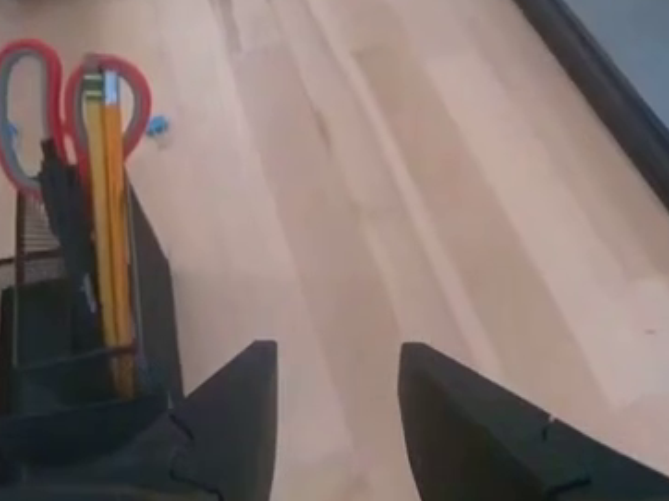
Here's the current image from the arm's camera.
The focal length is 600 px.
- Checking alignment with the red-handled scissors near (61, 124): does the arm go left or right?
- Left
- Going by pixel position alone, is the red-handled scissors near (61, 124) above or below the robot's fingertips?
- Above
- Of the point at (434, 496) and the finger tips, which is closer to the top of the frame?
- The finger tips
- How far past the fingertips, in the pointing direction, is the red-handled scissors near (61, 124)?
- 19.4 centimeters
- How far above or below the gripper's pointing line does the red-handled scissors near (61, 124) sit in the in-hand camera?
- Up by 2.5 centimeters
